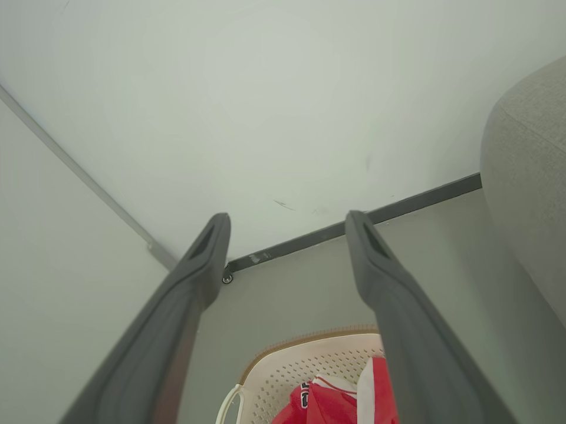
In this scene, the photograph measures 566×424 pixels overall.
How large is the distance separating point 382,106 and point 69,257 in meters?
0.886

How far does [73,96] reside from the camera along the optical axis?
0.767m

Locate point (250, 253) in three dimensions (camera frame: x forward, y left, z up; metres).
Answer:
(0.998, 0.105, -0.143)

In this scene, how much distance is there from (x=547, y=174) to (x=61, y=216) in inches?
40.32

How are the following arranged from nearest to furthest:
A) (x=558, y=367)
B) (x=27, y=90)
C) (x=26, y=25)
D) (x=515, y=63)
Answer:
(x=558, y=367)
(x=515, y=63)
(x=26, y=25)
(x=27, y=90)

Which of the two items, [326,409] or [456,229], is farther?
[456,229]

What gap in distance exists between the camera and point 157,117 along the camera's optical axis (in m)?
0.769

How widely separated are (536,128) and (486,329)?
0.366 meters

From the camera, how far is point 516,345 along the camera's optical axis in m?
0.462

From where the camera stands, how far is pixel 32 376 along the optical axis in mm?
576

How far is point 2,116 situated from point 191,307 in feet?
3.442

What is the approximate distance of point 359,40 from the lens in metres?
0.614

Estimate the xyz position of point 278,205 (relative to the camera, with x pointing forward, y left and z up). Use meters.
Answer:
(0.871, 0.008, 0.021)

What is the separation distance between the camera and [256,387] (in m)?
0.504

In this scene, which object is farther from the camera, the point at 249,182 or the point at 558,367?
the point at 249,182

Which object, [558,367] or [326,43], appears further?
[326,43]

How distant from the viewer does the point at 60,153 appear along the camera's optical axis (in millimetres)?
865

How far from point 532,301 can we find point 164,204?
941mm

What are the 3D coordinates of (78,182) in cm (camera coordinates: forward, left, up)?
(88.5, 63.1, 9.4)

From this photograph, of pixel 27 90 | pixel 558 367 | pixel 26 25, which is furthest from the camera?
pixel 27 90

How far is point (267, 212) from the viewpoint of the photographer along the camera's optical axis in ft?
2.913

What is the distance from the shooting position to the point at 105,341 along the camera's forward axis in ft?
2.393

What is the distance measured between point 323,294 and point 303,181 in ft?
1.032
